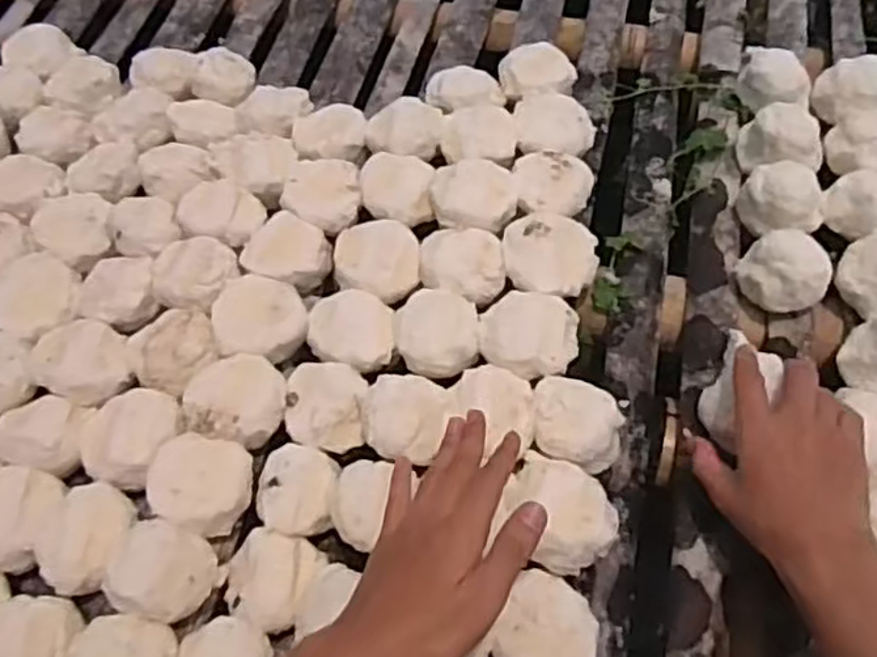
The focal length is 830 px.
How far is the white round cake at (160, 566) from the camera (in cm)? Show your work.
Edge pixels: (114, 555), (209, 598)
True span ~ 7.3 cm
Span in pixels = sqrt((209 - 114)**2 + (598 - 555)**2) = 104 px
Distance from the camera = focal length * true span / span in pixels = 830 * 7.3 / 104 = 58.3 cm
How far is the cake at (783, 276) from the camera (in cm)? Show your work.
Edge pixels: (733, 271), (833, 271)
True span ~ 8.3 cm
Span in pixels = 833 - 733 = 100 px
Distance from the camera = focal length * true span / span in pixels = 830 * 8.3 / 100 = 68.9 cm
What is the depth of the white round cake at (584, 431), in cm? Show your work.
Edge pixels: (589, 383), (589, 474)
True span ~ 6.9 cm
Span in pixels = 474 - 383 = 91 px
Distance from the camera = focal length * true span / span in pixels = 830 * 6.9 / 91 = 62.9 cm
